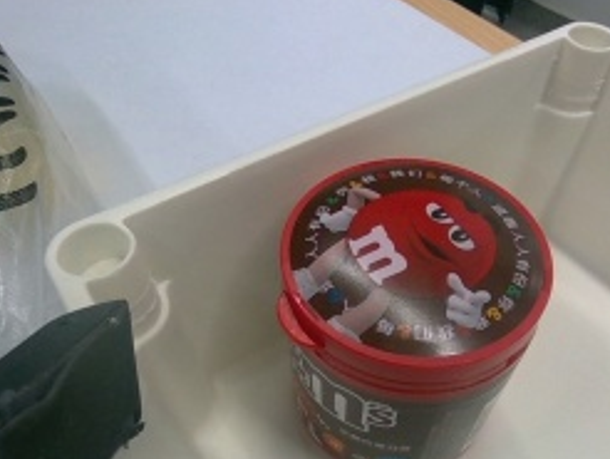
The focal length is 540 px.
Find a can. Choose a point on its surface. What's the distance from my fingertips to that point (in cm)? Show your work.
Where the fingertips would meet: at (383, 321), depth ≈ 11.2 cm
Can: at (417, 266), depth ≈ 12.1 cm
Forward = object depth - fingertip depth = 12.1 - 11.2 = 0.9 cm
Right of the fingertips ≈ 0.8 cm
Down from the fingertips ≈ -1.2 cm
Distance = √(forward² + right² + down²) = √(0.9² + 0.8² + (-1.2)²) = 1.7 cm
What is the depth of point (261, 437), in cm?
17.4
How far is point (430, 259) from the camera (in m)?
0.12
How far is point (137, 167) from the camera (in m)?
0.26
